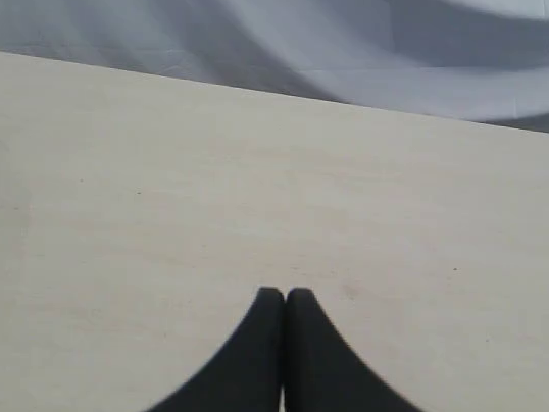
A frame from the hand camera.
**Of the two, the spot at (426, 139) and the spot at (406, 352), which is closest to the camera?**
spot at (406, 352)

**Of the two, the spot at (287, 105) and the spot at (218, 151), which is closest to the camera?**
spot at (218, 151)

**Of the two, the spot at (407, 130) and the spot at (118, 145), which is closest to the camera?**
spot at (118, 145)

